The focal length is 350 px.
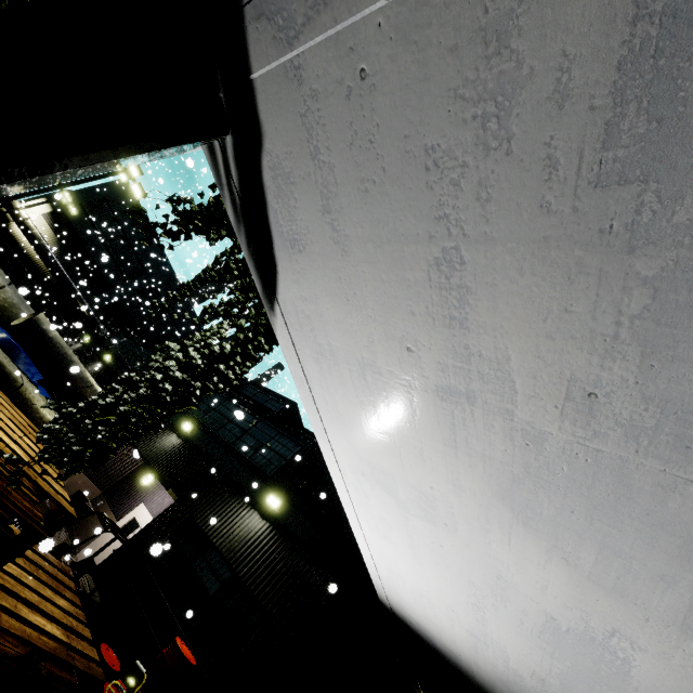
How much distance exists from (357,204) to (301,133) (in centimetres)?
52

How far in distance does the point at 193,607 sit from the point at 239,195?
9.65m

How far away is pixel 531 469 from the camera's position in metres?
2.18

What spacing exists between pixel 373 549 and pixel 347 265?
4.68m

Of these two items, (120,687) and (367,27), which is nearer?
(367,27)

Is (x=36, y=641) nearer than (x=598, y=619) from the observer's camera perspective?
No

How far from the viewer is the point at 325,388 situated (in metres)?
3.49

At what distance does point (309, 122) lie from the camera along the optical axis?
192 cm

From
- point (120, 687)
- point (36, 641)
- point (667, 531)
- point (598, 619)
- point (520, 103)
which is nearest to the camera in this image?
point (520, 103)

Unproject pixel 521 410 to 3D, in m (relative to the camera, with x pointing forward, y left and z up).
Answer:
(1.99, -1.00, -0.37)

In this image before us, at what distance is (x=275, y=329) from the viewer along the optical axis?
11.5 ft

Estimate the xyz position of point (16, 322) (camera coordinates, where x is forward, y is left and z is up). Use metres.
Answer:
(13.46, 12.81, 0.95)

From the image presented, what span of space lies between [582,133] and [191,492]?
41.6ft

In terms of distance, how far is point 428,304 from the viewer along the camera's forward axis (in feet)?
6.68

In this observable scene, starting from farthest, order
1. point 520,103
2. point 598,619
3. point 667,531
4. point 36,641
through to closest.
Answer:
point 36,641 → point 598,619 → point 667,531 → point 520,103

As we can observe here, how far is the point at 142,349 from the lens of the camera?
22.4 metres

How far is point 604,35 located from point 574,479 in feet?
6.63

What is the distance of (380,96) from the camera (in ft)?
5.19

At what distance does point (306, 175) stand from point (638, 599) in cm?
334

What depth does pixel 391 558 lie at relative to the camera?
4.90m

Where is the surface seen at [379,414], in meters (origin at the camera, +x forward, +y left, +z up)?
(3.05, -0.29, -0.60)

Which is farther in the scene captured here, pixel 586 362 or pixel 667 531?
pixel 667 531

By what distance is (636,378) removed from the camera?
4.88ft
